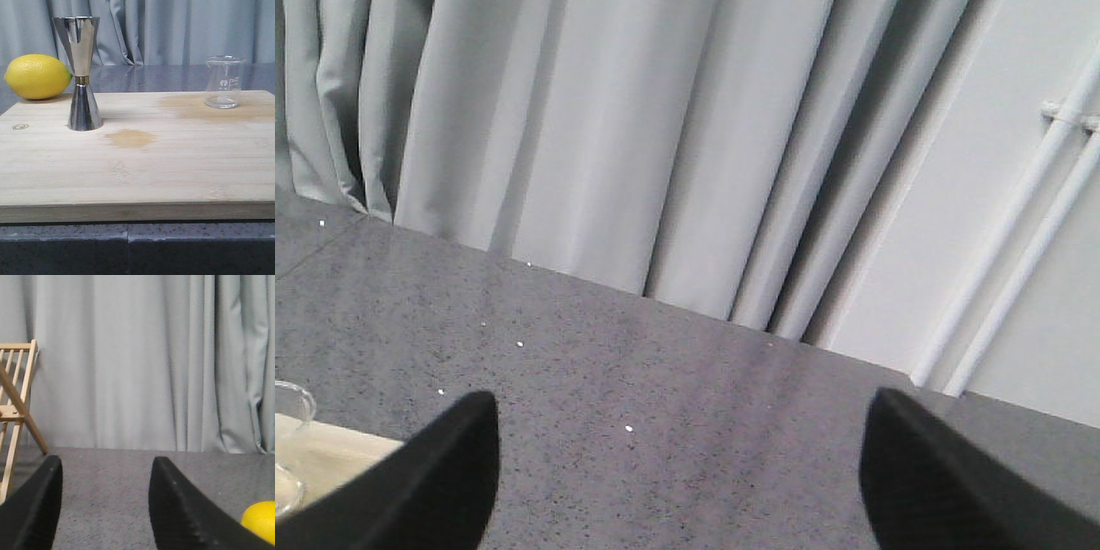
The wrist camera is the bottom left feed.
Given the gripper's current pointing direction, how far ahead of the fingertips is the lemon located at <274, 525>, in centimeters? ~17cm.
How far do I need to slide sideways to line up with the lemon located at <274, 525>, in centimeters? Right 19cm.
